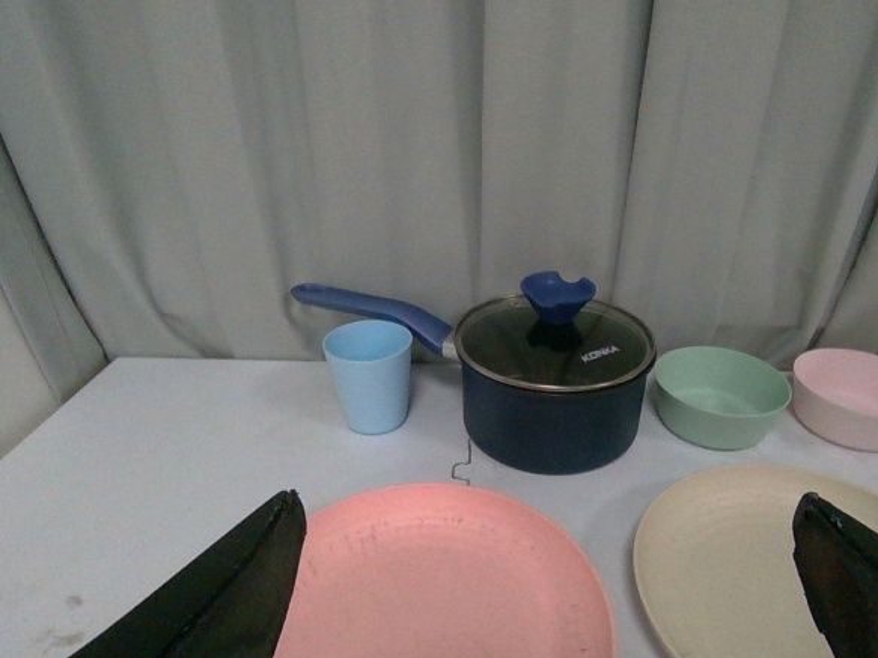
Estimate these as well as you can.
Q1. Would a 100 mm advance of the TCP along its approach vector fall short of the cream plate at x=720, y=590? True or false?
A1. True.

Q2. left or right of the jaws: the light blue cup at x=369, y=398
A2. Left.

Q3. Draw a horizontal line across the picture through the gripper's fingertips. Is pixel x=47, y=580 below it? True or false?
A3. True.

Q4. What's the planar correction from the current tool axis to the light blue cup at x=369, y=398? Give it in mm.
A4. 105 mm to the left; 211 mm down.

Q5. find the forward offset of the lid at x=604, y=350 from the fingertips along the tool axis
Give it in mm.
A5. Approx. 352 mm.

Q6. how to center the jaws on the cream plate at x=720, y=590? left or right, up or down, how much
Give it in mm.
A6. 149 mm to the right; 253 mm down.

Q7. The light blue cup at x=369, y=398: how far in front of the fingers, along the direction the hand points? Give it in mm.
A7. Approx. 360 mm.

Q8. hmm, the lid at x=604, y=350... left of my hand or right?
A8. Right.

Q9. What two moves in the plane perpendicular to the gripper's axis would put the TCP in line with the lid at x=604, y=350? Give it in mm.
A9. 91 mm to the right; 160 mm down.

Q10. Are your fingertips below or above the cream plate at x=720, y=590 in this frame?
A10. Above.

